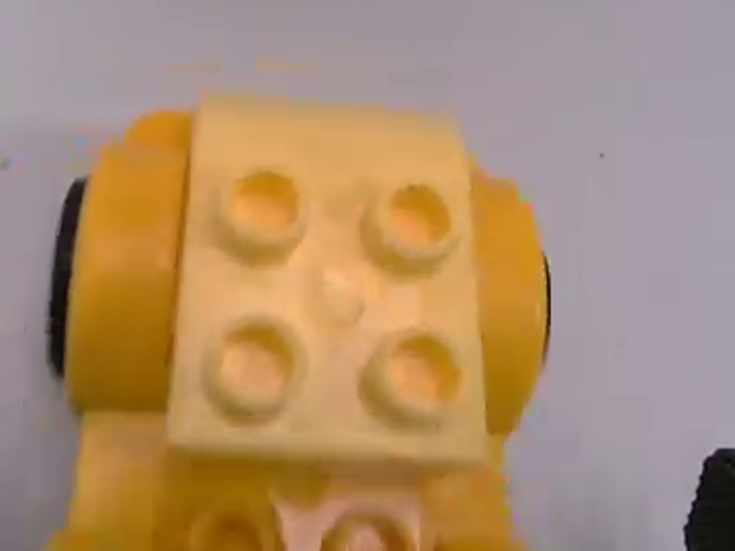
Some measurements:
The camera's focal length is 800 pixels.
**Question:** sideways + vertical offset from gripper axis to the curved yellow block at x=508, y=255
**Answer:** 0.023 metres to the right, 0.028 metres up.

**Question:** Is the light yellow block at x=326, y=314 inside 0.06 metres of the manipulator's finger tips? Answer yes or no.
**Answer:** Yes.

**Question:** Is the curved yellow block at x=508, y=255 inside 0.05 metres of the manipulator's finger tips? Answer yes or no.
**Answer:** Yes.

